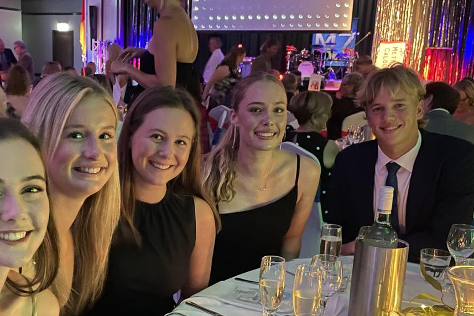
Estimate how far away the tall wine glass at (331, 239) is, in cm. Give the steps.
Edges: (330, 223), (330, 255)
Actual size: about 10.9 cm
Apparent size = 255 - 223 = 32 px
Focal length: about 510 px
Depth = focal length * actual size / apparent size = 510 * 10.9 / 32 = 173.7 cm
